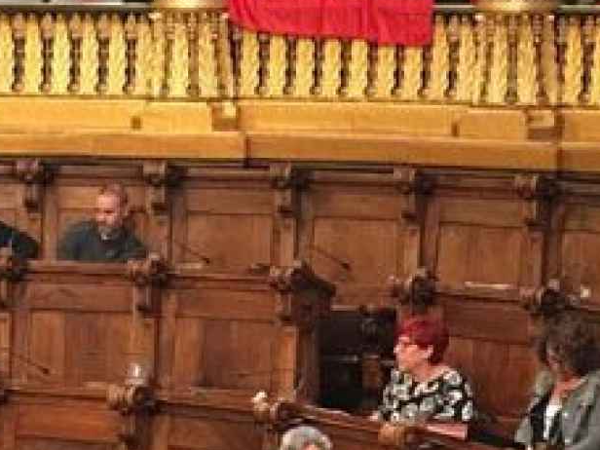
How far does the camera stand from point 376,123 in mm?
11854

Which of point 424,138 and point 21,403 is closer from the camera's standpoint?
point 21,403

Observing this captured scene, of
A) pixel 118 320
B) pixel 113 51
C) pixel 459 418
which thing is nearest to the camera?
pixel 459 418

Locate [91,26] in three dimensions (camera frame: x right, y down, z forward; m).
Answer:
(-1.00, -0.95, 12.34)

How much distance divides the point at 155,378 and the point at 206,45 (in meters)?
3.05

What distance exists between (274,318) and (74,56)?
9.71 feet

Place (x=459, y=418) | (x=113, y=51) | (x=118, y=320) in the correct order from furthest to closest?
(x=113, y=51)
(x=118, y=320)
(x=459, y=418)

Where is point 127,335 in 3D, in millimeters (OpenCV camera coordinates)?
(-689, 441, 10330)

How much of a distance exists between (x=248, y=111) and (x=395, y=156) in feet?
2.97

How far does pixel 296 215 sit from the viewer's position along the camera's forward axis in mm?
11681

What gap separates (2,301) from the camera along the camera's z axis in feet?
34.5

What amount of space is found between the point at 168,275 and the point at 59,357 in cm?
66

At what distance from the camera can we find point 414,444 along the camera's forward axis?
7678mm

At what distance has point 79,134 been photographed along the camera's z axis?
12153mm

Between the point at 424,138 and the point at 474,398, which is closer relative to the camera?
the point at 474,398

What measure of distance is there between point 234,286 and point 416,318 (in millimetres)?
1194

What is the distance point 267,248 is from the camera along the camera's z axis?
1175 centimetres

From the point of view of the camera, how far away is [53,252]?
12100 millimetres

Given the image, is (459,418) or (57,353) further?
(57,353)

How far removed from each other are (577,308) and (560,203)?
1.98m

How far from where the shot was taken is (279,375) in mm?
9848

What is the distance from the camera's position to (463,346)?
9.62 metres

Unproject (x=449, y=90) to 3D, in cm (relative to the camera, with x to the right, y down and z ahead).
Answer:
(69, -62, 1178)
